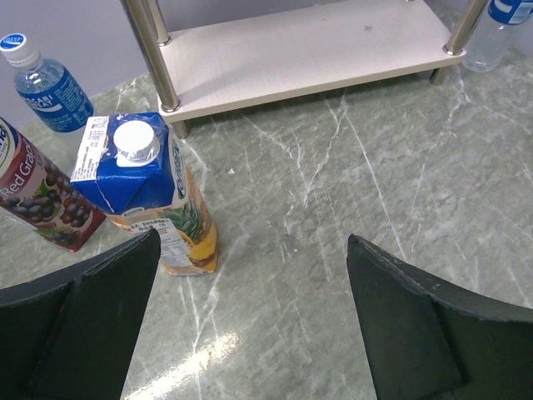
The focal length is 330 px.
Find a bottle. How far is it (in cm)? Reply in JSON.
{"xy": [45, 83], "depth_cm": 37.5}
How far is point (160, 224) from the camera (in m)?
0.30
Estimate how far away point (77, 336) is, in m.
0.09
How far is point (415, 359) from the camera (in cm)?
8.1
